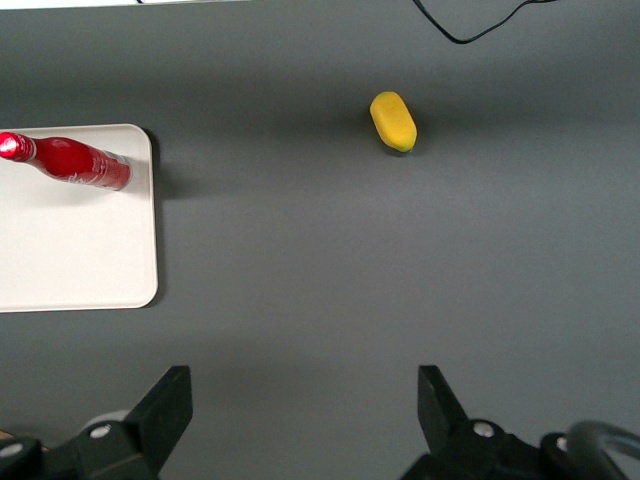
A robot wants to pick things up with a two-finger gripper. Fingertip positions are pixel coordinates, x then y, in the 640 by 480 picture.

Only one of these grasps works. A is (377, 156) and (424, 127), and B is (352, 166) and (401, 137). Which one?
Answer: A

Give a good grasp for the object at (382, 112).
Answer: [[372, 145], [409, 102]]

